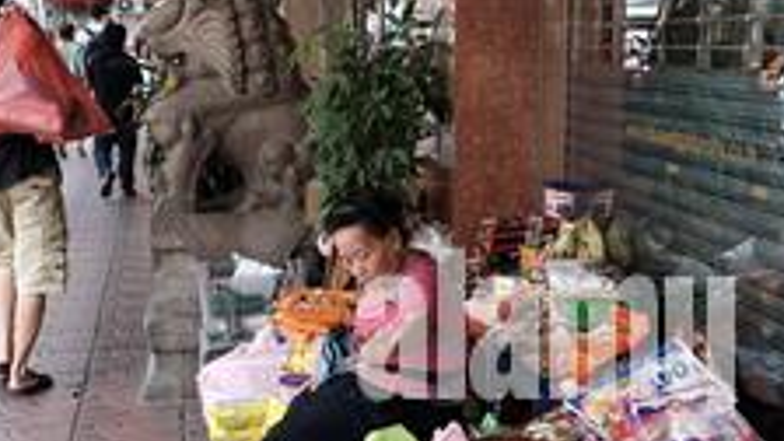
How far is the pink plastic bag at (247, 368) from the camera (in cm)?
446.5
